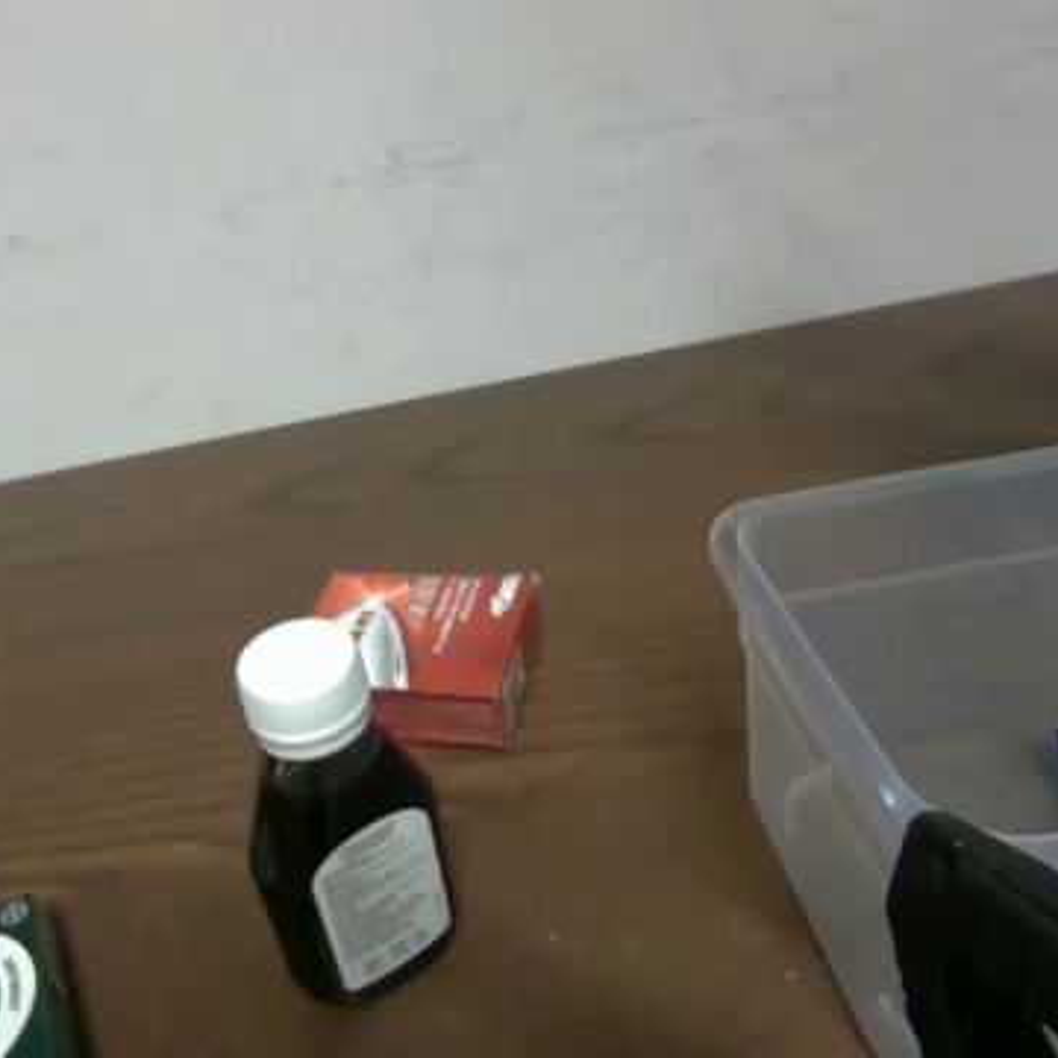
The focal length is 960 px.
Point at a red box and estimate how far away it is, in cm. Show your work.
Position in the image: (433, 653)
Edge pixels: (426, 744), (429, 573)
Size in the image = √((429 − 426)² + (744 − 573)²) = 171 px
Actual size ≈ 6.7 cm
Depth = focal length × actual size ÷ size in the image = 960 × 6.7 ÷ 171 = 37.6 cm
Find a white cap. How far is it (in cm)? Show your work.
Position in the image: (307, 686)
Edge pixels: (279, 624), (328, 754)
Size in the image = √((328 − 279)² + (754 − 624)²) = 139 px
Actual size ≈ 3.3 cm
Depth = focal length × actual size ÷ size in the image = 960 × 3.3 ÷ 139 = 22.8 cm
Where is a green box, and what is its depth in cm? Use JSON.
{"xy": [13, 985], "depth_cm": 26.0}
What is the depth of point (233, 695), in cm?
39.2
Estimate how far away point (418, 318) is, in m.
0.58
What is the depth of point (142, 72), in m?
0.50
